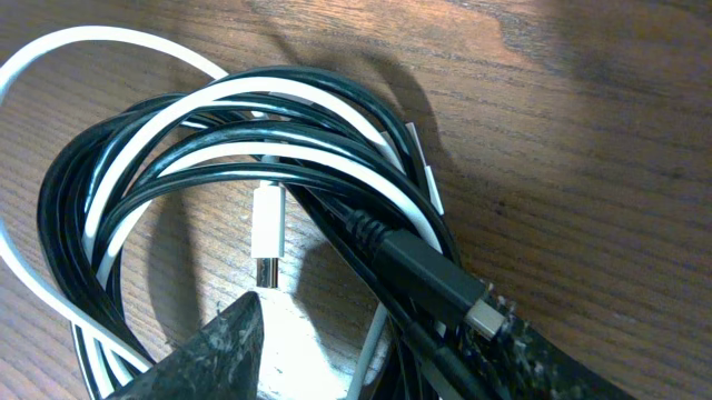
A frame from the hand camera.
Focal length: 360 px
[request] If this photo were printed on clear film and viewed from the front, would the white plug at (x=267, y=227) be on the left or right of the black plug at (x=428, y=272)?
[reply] left
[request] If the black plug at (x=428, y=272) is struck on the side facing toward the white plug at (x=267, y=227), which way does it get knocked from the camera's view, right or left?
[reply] right
